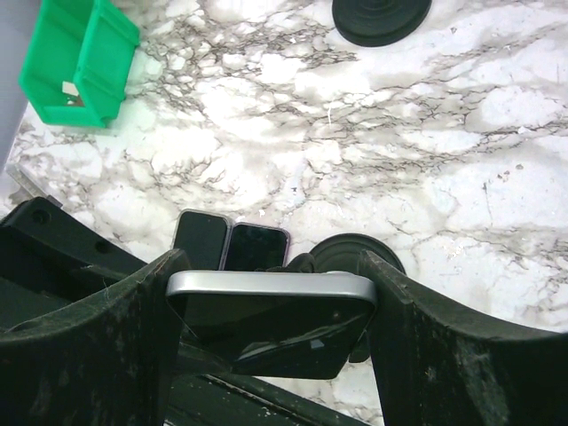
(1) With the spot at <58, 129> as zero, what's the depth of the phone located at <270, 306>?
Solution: -44cm.
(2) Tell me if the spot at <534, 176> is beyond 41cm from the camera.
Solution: no
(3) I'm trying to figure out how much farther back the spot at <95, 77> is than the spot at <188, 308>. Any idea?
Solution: My estimate is 34cm.
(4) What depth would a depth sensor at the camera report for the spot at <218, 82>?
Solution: 46cm.
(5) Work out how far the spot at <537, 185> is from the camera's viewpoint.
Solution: It's 32cm away.
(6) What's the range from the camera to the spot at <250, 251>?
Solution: It's 39cm away.
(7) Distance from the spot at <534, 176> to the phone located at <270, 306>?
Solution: About 32cm apart.
